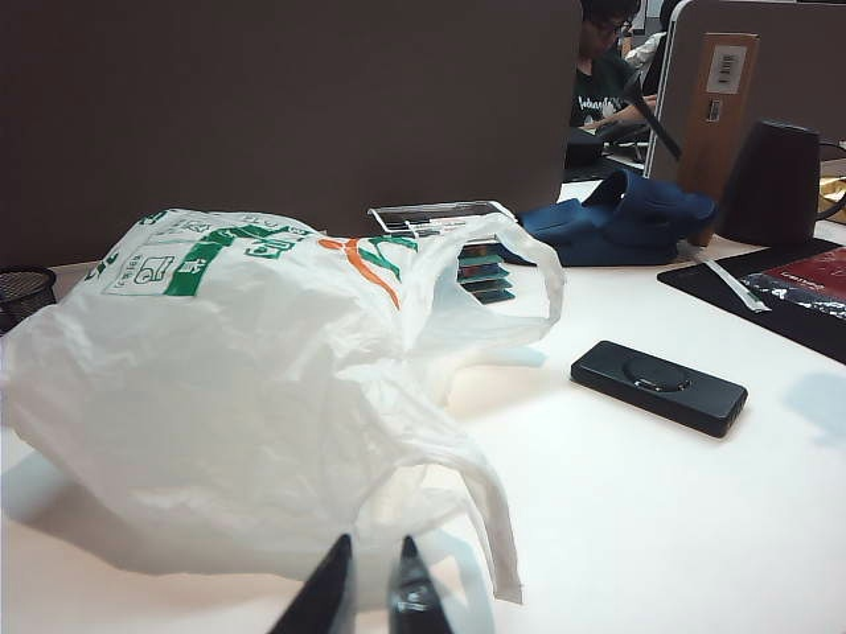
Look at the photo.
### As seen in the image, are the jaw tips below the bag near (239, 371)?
yes

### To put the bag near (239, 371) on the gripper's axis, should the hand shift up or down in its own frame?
down

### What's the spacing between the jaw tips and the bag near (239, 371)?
0.28 metres

